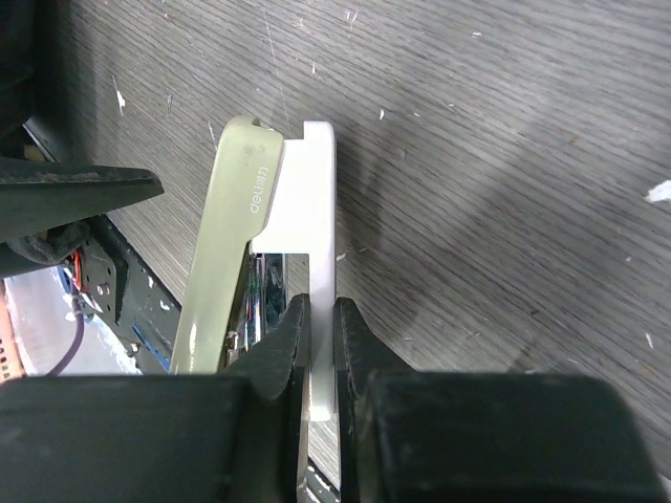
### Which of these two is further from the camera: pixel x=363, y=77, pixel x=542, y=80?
Pixel x=363, y=77, it's more distant.

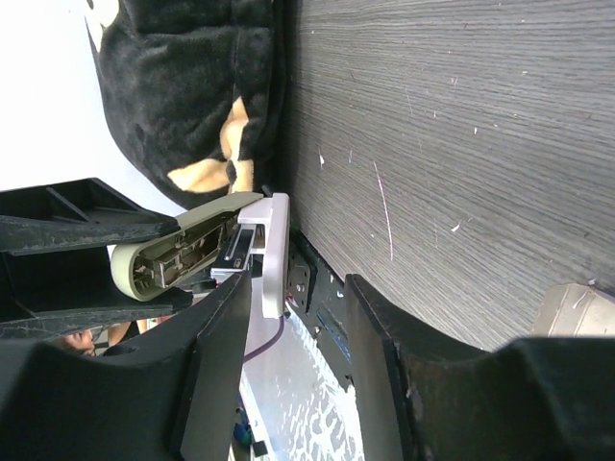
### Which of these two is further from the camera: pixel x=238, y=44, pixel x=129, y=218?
Pixel x=238, y=44, it's more distant.

